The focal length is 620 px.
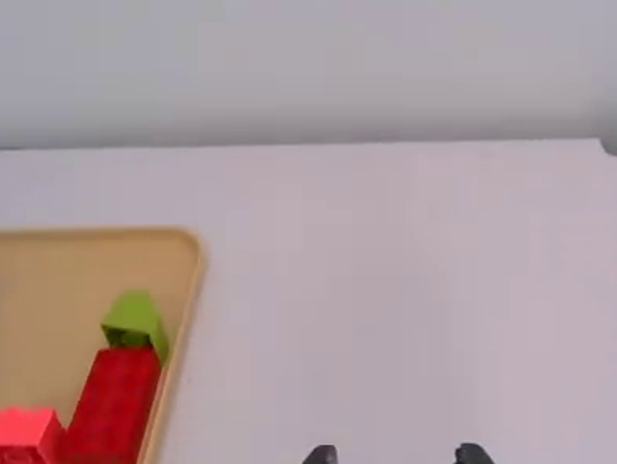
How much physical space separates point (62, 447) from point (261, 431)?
9.7 cm

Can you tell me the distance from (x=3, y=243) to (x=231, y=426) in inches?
9.61

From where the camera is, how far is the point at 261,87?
1.830ft

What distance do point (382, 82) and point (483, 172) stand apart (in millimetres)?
122

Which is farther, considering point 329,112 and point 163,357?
point 329,112

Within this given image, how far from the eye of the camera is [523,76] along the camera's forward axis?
53.2 centimetres

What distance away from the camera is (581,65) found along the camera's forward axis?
52.1 cm

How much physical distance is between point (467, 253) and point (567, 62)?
0.722 ft

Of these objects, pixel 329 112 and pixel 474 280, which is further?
pixel 329 112

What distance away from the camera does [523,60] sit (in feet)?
1.72

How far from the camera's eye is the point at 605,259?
0.41 m

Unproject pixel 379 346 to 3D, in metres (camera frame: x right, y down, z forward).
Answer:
(0.043, 0.069, 0.370)

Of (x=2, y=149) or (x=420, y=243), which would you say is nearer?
(x=420, y=243)

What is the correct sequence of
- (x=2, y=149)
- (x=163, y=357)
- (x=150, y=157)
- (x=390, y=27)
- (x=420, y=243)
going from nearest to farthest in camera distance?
(x=163, y=357), (x=420, y=243), (x=390, y=27), (x=150, y=157), (x=2, y=149)

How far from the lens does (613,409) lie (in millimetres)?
319

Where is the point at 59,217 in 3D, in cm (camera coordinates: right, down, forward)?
(-18.8, -1.1, 49.8)

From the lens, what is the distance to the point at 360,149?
543 mm

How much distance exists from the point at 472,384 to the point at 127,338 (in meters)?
0.20

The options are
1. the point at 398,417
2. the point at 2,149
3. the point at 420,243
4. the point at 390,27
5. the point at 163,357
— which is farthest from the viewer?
the point at 2,149

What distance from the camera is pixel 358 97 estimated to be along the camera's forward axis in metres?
0.56

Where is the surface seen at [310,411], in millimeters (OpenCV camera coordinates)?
(1, 99, 339)

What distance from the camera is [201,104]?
57.2cm

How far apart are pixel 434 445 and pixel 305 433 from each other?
69 millimetres
